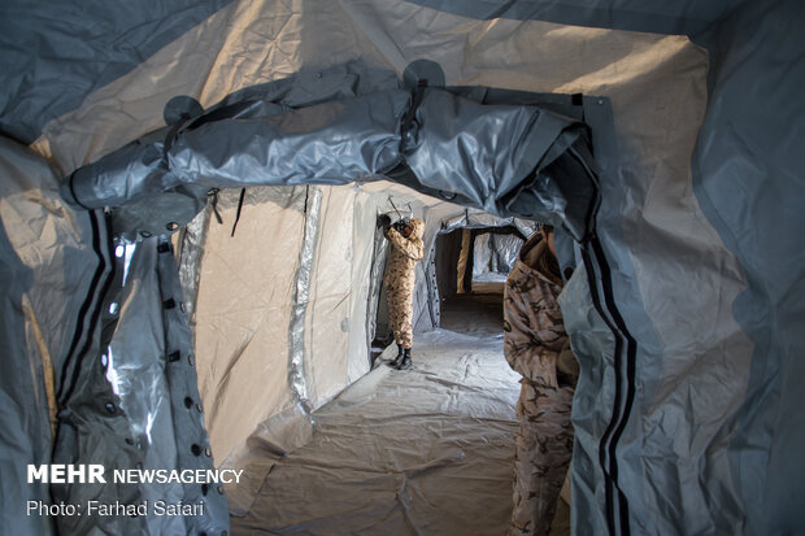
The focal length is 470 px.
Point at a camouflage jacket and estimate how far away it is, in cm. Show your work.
Pixel: (535, 316)
Endpoints: (531, 236), (536, 384)
Apparent span = sqrt((536 - 531)^2 + (384 - 236)^2) = 148 px
Real span: about 76.4 cm
Depth = focal length * real span / apparent span = 470 * 76.4 / 148 = 242.6 cm
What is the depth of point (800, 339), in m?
1.327
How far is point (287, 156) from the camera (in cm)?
169.4
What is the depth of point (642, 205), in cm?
155.9
